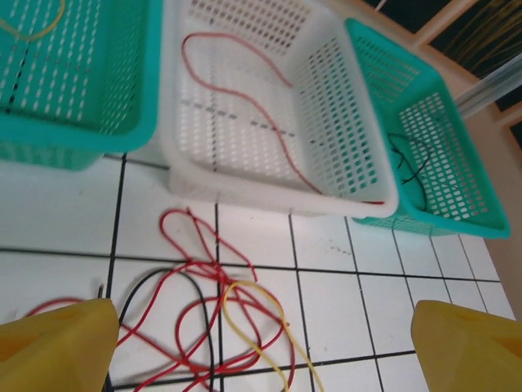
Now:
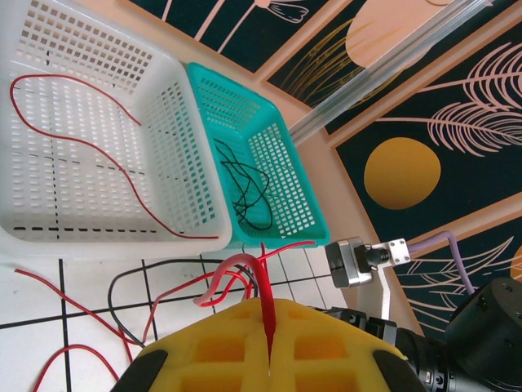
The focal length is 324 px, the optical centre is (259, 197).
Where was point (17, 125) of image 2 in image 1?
[186, 78]
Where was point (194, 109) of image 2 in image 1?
[354, 64]
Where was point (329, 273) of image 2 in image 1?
[494, 279]
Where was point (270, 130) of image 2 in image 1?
[429, 100]
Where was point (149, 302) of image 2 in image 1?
[296, 268]
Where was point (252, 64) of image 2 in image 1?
[414, 22]
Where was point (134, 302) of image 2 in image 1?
[281, 265]
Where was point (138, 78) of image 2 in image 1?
[292, 37]
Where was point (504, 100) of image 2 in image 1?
out of view
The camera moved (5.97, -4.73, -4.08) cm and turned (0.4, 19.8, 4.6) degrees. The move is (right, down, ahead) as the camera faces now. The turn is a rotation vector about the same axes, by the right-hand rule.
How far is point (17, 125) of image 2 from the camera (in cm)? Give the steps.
Same point in image 1: (186, 78)
Lens distortion: small
With the camera's turn undone = (186, 78) rotated by (-0.4, -19.8, -4.6) degrees = (42, 74)
Parallax in y = 74 − 125 = -51 px
Pixels from centre = 74 − 197 = -123 px
Depth = (focal length × move down − pixels from centre × move ahead) / parallax = (324 × (-4.73) − (-123) × (-4.08)) / (-51) = (-1532.52 − 501.84) / (-51) = -2034.36 / (-51) = 39.9 cm
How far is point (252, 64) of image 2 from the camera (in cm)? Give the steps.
Same point in image 1: (414, 22)
Lens distortion: small
With the camera's turn undone = (414, 22) rotated by (-0.4, -19.8, -4.6) degrees = (279, 33)
Parallax in y = 33 − 64 = -31 px
Pixels from centre = 33 − 197 = -164 px
Depth = (focal length × move down − pixels from centre × move ahead) / parallax = (324 × (-4.73) − (-164) × (-4.08)) / (-31) = (-1532.52 − 669.12) / (-31) = -2201.64 / (-31) = 71.0 cm
